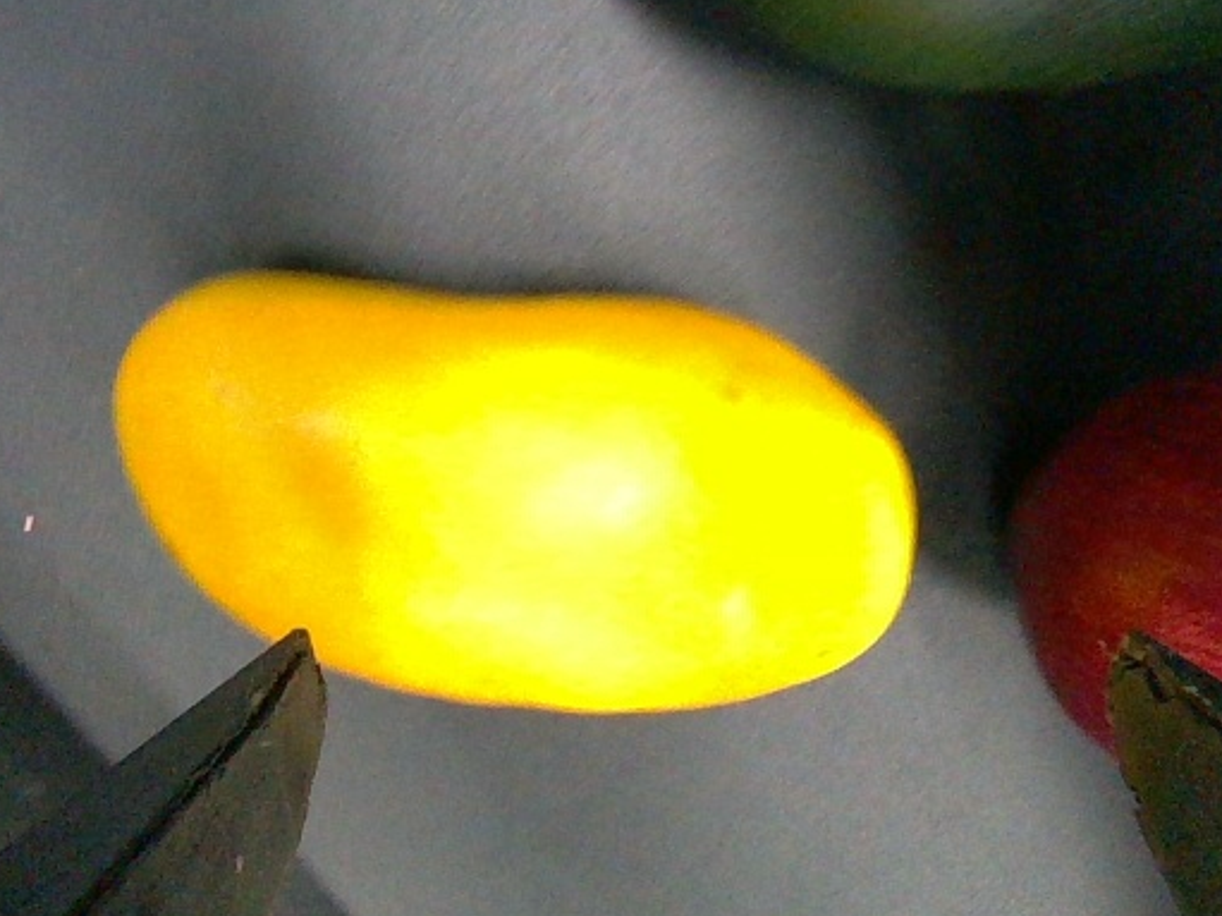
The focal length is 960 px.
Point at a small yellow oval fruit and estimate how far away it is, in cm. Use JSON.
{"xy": [599, 503], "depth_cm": 12.2}
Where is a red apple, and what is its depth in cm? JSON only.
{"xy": [1204, 520], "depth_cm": 14.1}
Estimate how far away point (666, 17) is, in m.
0.155
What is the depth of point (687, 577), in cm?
12.7
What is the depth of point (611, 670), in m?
0.128
